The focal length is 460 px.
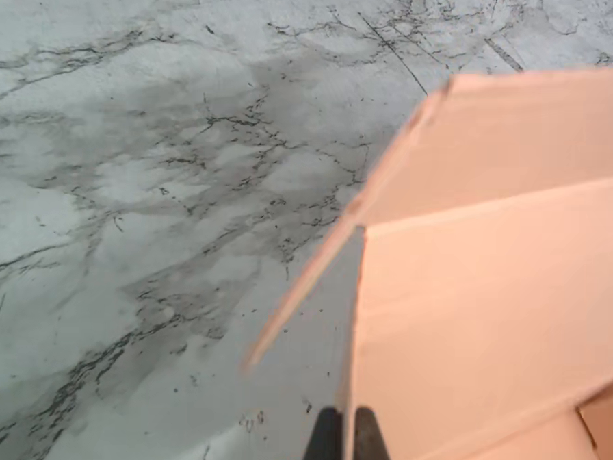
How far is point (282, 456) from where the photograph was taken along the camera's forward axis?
191 millimetres

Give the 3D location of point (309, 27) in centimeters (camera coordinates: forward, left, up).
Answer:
(31.2, -0.3, 13.5)

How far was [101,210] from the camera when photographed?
22.0 centimetres

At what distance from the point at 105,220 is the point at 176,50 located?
0.11 metres

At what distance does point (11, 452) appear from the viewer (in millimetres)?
175

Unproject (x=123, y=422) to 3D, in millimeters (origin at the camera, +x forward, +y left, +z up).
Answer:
(186, 67, -65)

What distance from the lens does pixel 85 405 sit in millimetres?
186

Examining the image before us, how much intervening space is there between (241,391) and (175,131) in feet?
0.43

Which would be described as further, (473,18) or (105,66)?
(473,18)

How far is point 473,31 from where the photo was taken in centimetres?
35.1

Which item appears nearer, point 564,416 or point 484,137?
point 484,137

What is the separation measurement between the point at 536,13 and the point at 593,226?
356 millimetres

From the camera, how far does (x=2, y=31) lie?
255 mm

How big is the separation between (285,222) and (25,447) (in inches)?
5.08

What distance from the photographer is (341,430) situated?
89mm

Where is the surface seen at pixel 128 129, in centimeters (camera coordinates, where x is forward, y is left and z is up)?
(24.4, 9.2, 5.1)

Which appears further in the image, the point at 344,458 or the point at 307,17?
the point at 307,17

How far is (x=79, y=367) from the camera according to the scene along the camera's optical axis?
0.19 metres

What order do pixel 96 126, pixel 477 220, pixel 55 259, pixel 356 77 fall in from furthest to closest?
pixel 356 77 > pixel 96 126 > pixel 55 259 > pixel 477 220

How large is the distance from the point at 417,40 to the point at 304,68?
10.1cm

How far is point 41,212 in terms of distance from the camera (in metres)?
0.21

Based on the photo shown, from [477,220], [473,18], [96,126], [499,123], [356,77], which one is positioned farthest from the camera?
[473,18]

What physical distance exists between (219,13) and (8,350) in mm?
216
